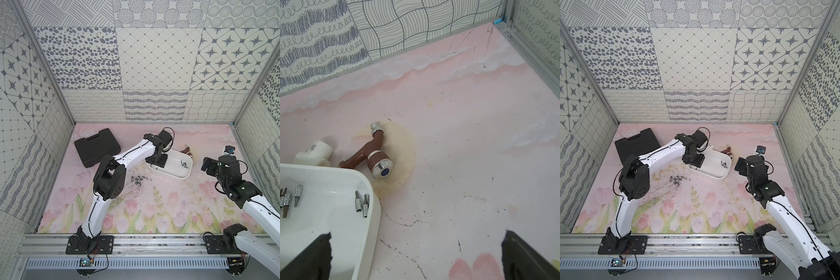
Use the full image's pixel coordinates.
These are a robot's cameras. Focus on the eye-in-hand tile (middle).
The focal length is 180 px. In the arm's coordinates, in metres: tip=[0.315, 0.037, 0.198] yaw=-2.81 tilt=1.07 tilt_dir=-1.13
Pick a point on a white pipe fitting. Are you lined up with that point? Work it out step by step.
White pipe fitting: at (314, 153)
Going straight down, the gripper lands at: (442, 259)
Offset right in the picture ≈ -0.215 m
Offset up in the picture ≈ 0.151 m
Picture right, in the arm's axes = (cos(yaw), sin(yaw)) = (cos(-2.81), sin(-2.81)) = (-0.946, -0.326)
Picture up, in the arm's axes = (-sin(yaw), cos(yaw)) = (0.326, -0.946)
Move = offset right * picture right + offset up * picture up = -0.215 * (-0.946, -0.326) + 0.151 * (0.326, -0.946) = (0.253, -0.073) m
New position = tip + move = (0.315, 0.037) + (0.253, -0.073) = (0.568, -0.036) m
Distance to move = sqrt(0.253^2 + (-0.073)^2) = 0.263 m
Lined up (within 0.02 m)? 0.263 >= 0.02, so no
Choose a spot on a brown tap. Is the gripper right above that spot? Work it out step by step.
Brown tap: at (374, 157)
Going straight down, the gripper lands at: (442, 259)
Offset right in the picture ≈ -0.098 m
Offset up in the picture ≈ 0.132 m
Picture right, in the arm's axes = (cos(yaw), sin(yaw)) = (cos(-2.81), sin(-2.81)) = (-0.946, -0.326)
Picture up, in the arm's axes = (-sin(yaw), cos(yaw)) = (0.326, -0.946)
Move = offset right * picture right + offset up * picture up = -0.098 * (-0.946, -0.326) + 0.132 * (0.326, -0.946) = (0.136, -0.093) m
New position = tip + move = (0.315, 0.037) + (0.136, -0.093) = (0.451, -0.056) m
Distance to move = sqrt(0.136^2 + (-0.093)^2) = 0.165 m
Lined up (within 0.02 m)? 0.165 >= 0.02, so no
